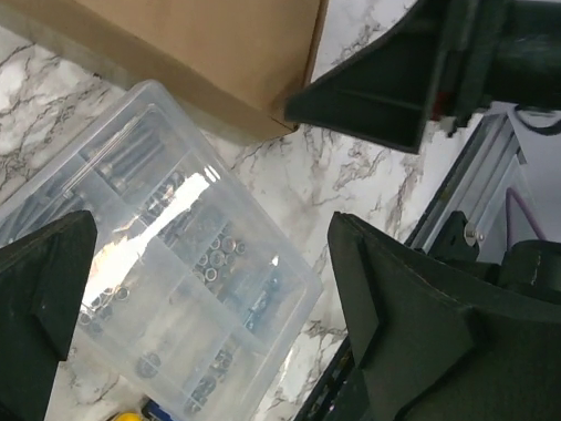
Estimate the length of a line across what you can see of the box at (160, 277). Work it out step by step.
True span ≈ 13.9 cm
Edge pixels: (90, 348), (246, 192)
Span in pixels = √((246 − 90)² + (348 − 192)²) = 221 px
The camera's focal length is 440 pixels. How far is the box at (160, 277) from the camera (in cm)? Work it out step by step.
Depth = focal length × true span / span in pixels = 440 × 13.9 / 221 = 27.7 cm
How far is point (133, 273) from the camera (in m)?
0.266
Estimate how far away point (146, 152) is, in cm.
27.3
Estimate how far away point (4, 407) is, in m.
0.091
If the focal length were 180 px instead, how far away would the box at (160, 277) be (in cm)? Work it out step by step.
Depth = focal length × true span / span in pixels = 180 × 13.9 / 221 = 11.3 cm
